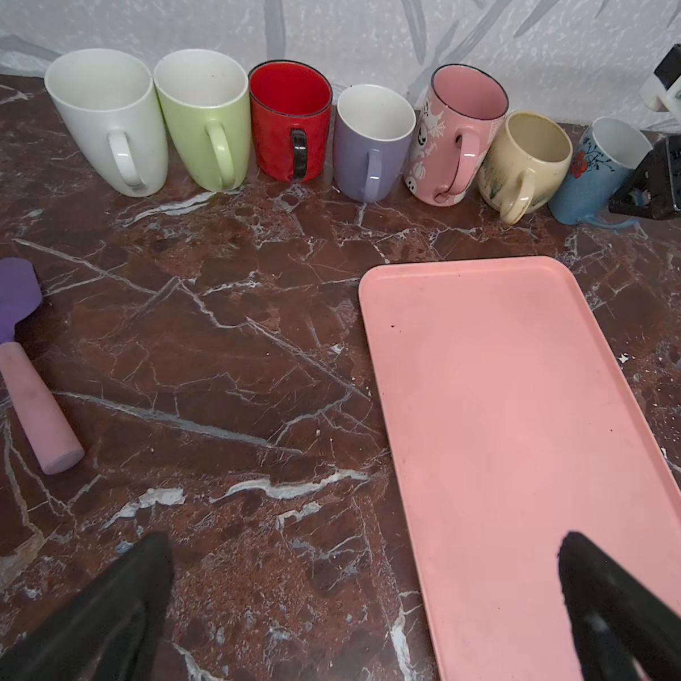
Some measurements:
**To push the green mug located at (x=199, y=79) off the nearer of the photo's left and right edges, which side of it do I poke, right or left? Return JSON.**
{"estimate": "right"}

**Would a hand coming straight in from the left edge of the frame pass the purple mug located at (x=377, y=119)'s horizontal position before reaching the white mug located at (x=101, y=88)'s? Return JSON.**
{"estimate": "no"}

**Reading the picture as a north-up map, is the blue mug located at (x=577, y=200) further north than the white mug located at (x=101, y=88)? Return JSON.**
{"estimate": "no"}

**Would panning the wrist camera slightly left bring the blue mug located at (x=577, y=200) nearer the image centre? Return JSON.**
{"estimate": "no"}

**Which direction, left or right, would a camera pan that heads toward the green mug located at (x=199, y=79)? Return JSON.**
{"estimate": "left"}

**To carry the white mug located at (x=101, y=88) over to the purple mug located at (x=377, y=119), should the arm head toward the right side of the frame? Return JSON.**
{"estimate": "yes"}

